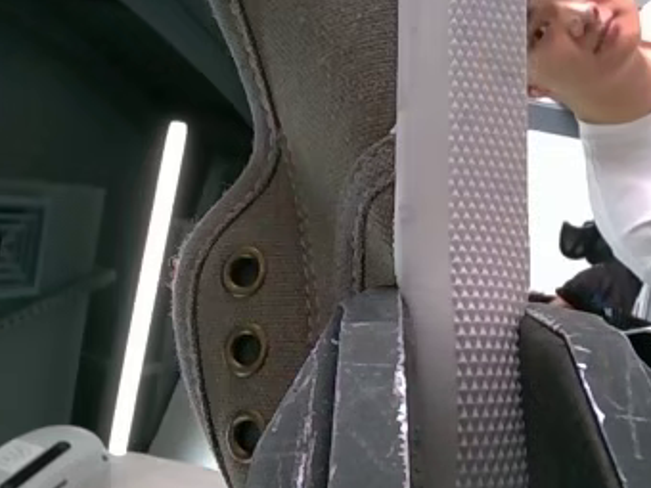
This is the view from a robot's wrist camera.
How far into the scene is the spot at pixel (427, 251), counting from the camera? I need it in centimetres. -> 9.8
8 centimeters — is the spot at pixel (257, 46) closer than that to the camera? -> No
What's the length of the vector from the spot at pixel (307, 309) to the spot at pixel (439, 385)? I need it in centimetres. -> 3.0
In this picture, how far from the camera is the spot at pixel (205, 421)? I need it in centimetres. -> 11.7
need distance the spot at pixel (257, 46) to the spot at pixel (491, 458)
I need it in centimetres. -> 7.2
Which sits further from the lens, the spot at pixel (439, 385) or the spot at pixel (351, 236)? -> spot at pixel (351, 236)
